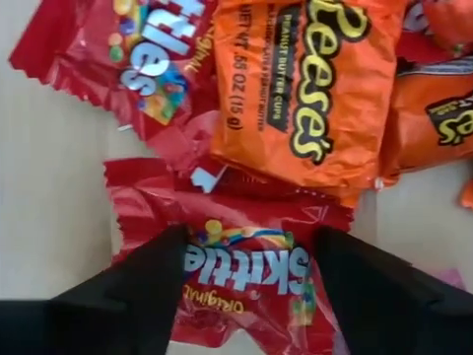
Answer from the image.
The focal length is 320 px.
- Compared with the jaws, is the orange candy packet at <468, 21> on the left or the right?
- Right
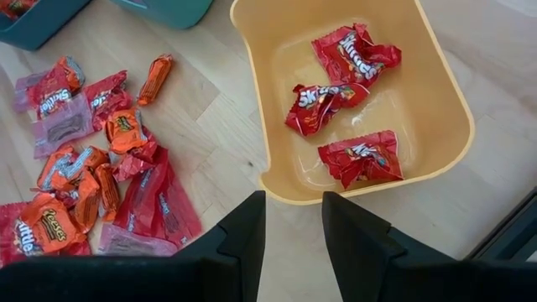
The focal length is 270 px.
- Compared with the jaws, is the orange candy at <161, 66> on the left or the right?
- Left
